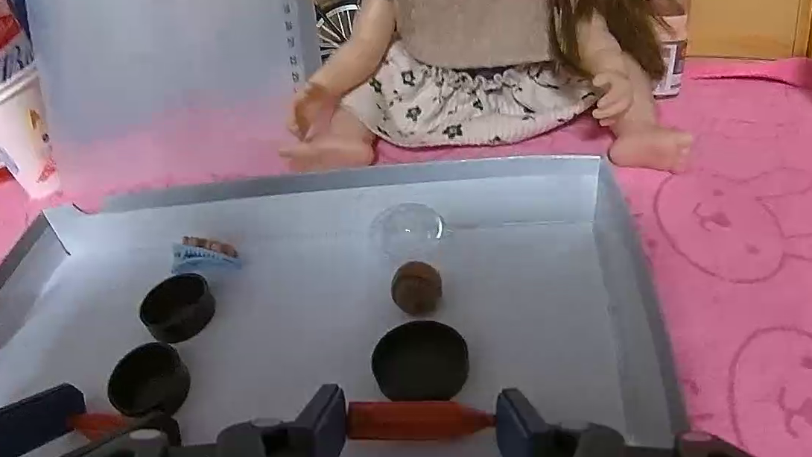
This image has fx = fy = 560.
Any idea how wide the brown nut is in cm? 1.9 centimeters
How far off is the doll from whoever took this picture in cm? 27.5 centimeters
